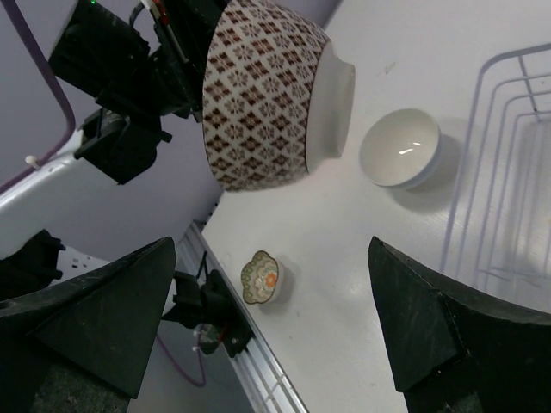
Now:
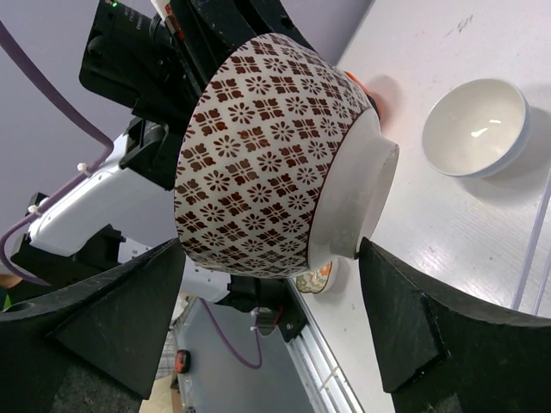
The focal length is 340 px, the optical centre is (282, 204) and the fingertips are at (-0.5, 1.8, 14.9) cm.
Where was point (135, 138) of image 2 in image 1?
[89, 134]
